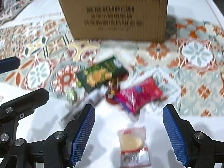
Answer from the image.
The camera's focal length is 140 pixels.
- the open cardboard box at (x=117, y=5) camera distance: 262 millimeters
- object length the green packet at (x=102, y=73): 87 millimeters
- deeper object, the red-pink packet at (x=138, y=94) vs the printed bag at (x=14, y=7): the printed bag
